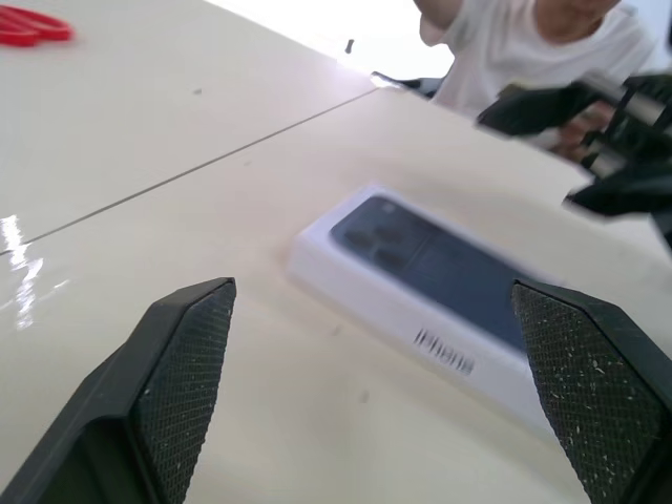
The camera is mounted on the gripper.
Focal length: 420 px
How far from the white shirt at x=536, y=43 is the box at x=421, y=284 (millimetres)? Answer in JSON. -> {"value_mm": 908}
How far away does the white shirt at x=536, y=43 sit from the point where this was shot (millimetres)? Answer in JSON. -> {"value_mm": 885}
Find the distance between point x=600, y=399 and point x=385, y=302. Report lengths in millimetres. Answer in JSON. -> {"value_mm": 137}
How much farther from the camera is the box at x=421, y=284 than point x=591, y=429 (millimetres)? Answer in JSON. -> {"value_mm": 141}
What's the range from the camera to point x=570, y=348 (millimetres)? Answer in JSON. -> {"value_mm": 78}
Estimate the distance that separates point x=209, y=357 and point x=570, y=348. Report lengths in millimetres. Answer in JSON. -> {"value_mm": 70}
